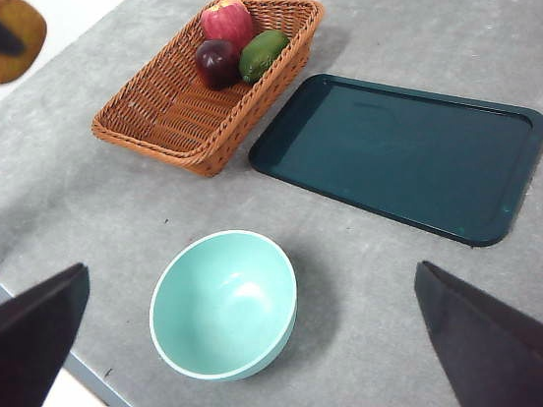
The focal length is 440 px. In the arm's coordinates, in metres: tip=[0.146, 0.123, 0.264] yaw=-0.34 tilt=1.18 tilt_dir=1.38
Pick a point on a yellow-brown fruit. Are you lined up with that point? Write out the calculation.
Yellow-brown fruit: pixel (23, 18)
Going straight down, the gripper lands: below the image
Gap right in the image: about -0.164 m
Gap up in the image: about 0.225 m
Image right, in the arm's axes = (cos(yaw), sin(yaw)) = (cos(-0.34), sin(-0.34)) = (0.943, -0.333)
Image up, in the arm's axes = (-sin(yaw), cos(yaw)) = (0.333, 0.943)
Move = gap right * image right + gap up * image up = -0.164 * (0.943, -0.333) + 0.225 * (0.333, 0.943) = (-0.080, 0.267) m
Target = tip + move = (0.146, 0.123) + (-0.080, 0.267) = (0.066, 0.390) m
Distance to move = sqrt((-0.080)^2 + 0.267^2) = 0.279 m
Lined up (within 0.02 m)? 0.279 >= 0.02, so no
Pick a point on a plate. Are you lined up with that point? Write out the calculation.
Plate: pixel (401, 156)
Going straight down, the gripper lands: below the image
Gap right in the image: about 0.076 m
Gap up in the image: about 0.256 m
Image right, in the arm's axes = (cos(yaw), sin(yaw)) = (cos(-0.34), sin(-0.34)) = (0.943, -0.333)
Image up, in the arm's axes = (-sin(yaw), cos(yaw)) = (0.333, 0.943)
Move = gap right * image right + gap up * image up = 0.076 * (0.943, -0.333) + 0.256 * (0.333, 0.943) = (0.157, 0.216) m
Target = tip + move = (0.146, 0.123) + (0.157, 0.216) = (0.303, 0.339) m
Distance to move = sqrt(0.157^2 + 0.216^2) = 0.267 m
Lined up (within 0.02 m)? 0.267 >= 0.02, so no
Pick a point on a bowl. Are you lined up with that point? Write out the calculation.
Bowl: pixel (222, 304)
Going straight down, the gripper lands: below the image
Gap right in the image: about -0.107 m
Gap up in the image: about 0.125 m
Image right, in the arm's axes = (cos(yaw), sin(yaw)) = (cos(-0.34), sin(-0.34)) = (0.943, -0.333)
Image up, in the arm's axes = (-sin(yaw), cos(yaw)) = (0.333, 0.943)
Move = gap right * image right + gap up * image up = -0.107 * (0.943, -0.333) + 0.125 * (0.333, 0.943) = (-0.059, 0.154) m
Target = tip + move = (0.146, 0.123) + (-0.059, 0.154) = (0.087, 0.277) m
Distance to move = sqrt((-0.059)^2 + 0.154^2) = 0.165 m
Lined up (within 0.02 m)? 0.165 >= 0.02, so no
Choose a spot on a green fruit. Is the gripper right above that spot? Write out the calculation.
Green fruit: pixel (264, 53)
Going straight down, the gripper lands: below the image
Gap right in the image: about -0.044 m
Gap up in the image: about 0.411 m
Image right, in the arm's axes = (cos(yaw), sin(yaw)) = (cos(-0.34), sin(-0.34)) = (0.943, -0.333)
Image up, in the arm's axes = (-sin(yaw), cos(yaw)) = (0.333, 0.943)
Move = gap right * image right + gap up * image up = -0.044 * (0.943, -0.333) + 0.411 * (0.333, 0.943) = (0.095, 0.402) m
Target = tip + move = (0.146, 0.123) + (0.095, 0.402) = (0.241, 0.525) m
Distance to move = sqrt(0.095^2 + 0.402^2) = 0.413 m
Lined up (within 0.02 m)? 0.413 >= 0.02, so no
